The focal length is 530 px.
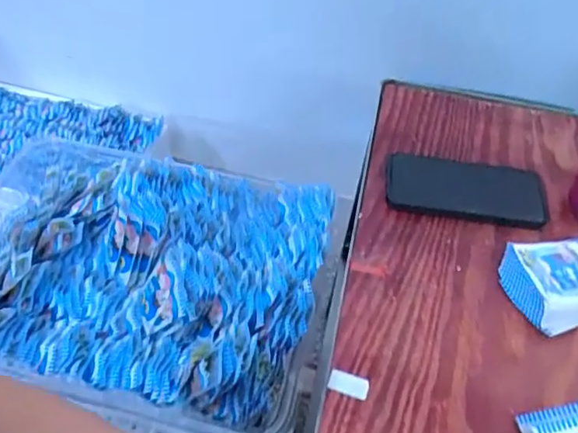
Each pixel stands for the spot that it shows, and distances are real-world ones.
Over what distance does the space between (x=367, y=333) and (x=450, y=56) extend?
29.27 inches

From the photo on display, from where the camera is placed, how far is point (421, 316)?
50.8cm

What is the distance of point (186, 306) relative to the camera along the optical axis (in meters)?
0.593

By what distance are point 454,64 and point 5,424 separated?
100.3 centimetres

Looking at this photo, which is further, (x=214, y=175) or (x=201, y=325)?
(x=214, y=175)

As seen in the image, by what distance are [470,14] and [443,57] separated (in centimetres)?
12.4

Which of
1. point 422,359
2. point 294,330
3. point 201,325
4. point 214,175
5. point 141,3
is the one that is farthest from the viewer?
point 141,3

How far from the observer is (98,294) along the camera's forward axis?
0.667m

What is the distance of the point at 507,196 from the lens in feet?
1.944

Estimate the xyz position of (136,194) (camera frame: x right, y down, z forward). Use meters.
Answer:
(-0.200, -0.029, 0.680)

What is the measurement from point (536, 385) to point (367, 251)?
0.185 meters

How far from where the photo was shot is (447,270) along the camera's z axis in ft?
1.780

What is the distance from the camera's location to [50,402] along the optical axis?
0.339 metres

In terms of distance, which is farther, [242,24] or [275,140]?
[275,140]

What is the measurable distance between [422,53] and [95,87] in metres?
0.734

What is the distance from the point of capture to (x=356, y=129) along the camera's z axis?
1.285 metres

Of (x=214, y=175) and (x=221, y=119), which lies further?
(x=221, y=119)

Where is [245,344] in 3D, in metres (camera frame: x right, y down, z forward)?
(-0.045, 0.128, 0.535)

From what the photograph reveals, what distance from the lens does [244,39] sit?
3.190 feet

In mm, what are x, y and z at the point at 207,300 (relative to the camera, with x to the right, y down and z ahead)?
(-91, 93, 591)

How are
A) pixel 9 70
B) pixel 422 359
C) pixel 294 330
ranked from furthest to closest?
pixel 9 70 → pixel 294 330 → pixel 422 359

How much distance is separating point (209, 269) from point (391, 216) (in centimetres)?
20.9

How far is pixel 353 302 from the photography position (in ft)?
1.662
